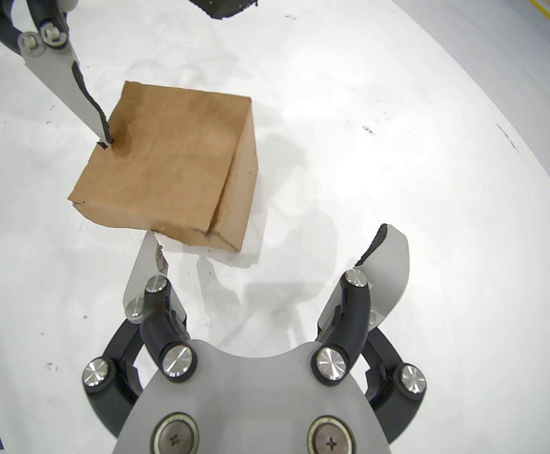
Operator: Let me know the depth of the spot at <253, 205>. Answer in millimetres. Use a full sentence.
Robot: The range from the camera to the spot at <253, 205> is 185 mm.
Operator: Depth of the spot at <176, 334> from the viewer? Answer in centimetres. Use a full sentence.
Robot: The spot at <176, 334> has a depth from the camera of 7.0 cm.
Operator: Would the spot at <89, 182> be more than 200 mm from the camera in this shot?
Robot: no
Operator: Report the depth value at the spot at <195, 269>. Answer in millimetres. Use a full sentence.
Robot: From where the picture was taken, the spot at <195, 269> is about 177 mm away.
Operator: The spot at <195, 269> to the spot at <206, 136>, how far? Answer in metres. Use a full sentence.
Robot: The actual distance between the spot at <195, 269> and the spot at <206, 136> is close to 0.111 m.
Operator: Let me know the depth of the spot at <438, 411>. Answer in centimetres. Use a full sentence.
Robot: Along the camera's viewing axis, the spot at <438, 411> is 14.0 cm out.
